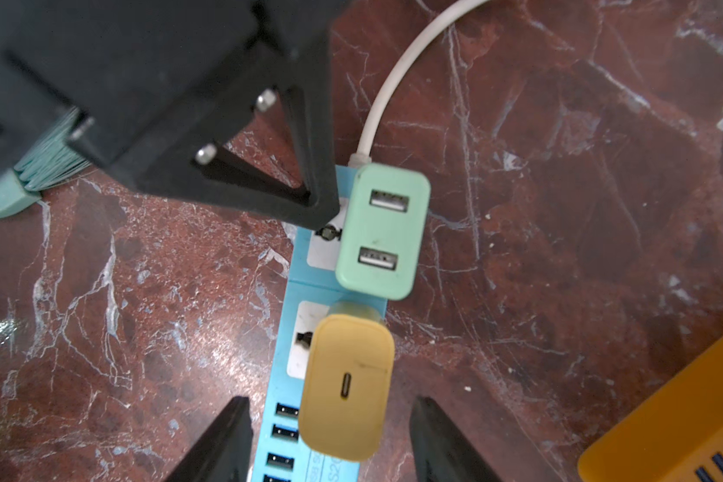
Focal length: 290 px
gripper-frame up/down to the blue power strip at (294,473): 63 millimeters down
TCP to the blue power strip at (294,473) along tool axis: 14 millimeters
the blue power strip at (294,473) left/right of gripper: Left
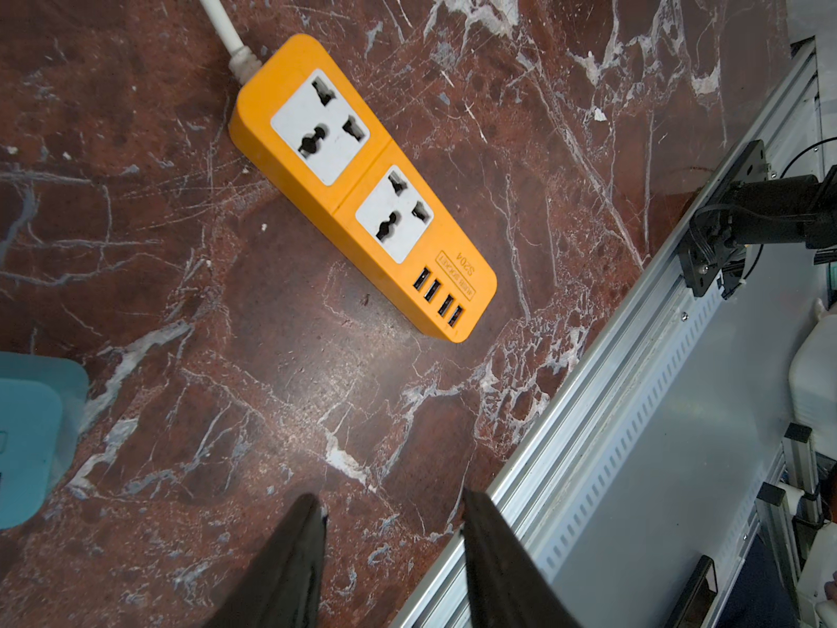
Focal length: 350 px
gripper-frame up/down to the yellow adapter at (306,127): 86 millimeters up
TCP to the yellow adapter at (306,127) along tool axis: 108 millimeters
the yellow adapter at (306,127) left/right of gripper: Left
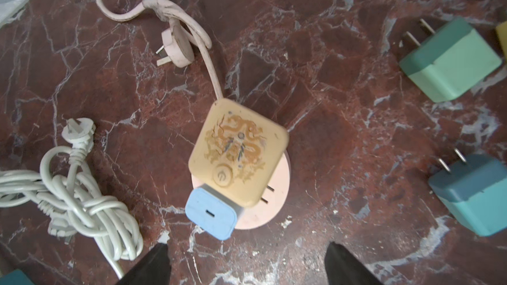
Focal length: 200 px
gripper-frame up/down to the teal plug at (454,59): 73 millimeters up
TCP to the pale teal adapter at (476,186) along tool axis: 58 millimeters
the teal plug at (454,59) left/right of gripper: Right
